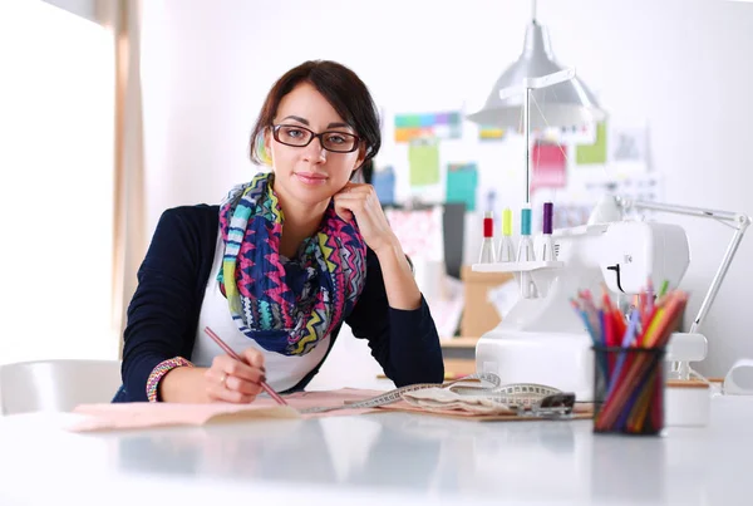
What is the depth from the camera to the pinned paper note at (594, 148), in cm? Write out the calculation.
Opposite edges: (598, 122), (598, 164)
Physical size across the view ≈ 20.3 cm
Size in pixels = 164 - 122 = 42 px
Focal length ≈ 940 px
Distance = focal length * physical size / size in pixels = 940 * 20.3 / 42 = 454.3 cm
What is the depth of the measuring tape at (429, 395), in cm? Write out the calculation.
Opposite edges: (304, 409), (572, 407)
Physical size across the view ≈ 34.3 cm
Size in pixels = sqrt((572 - 304)^2 + (409 - 407)^2) = 268 px
Distance = focal length * physical size / size in pixels = 940 * 34.3 / 268 = 120.3 cm
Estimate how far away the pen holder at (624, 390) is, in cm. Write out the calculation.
Opposite edges: (628, 348), (628, 435)
Physical size across the view ≈ 8.6 cm
Size in pixels = 435 - 348 = 87 px
Distance = focal length * physical size / size in pixels = 940 * 8.6 / 87 = 92.9 cm
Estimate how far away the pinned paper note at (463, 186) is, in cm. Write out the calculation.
Opposite edges: (467, 163), (467, 210)
Physical size across the view ≈ 22.6 cm
Size in pixels = 210 - 163 = 47 px
Distance = focal length * physical size / size in pixels = 940 * 22.6 / 47 = 452.0 cm
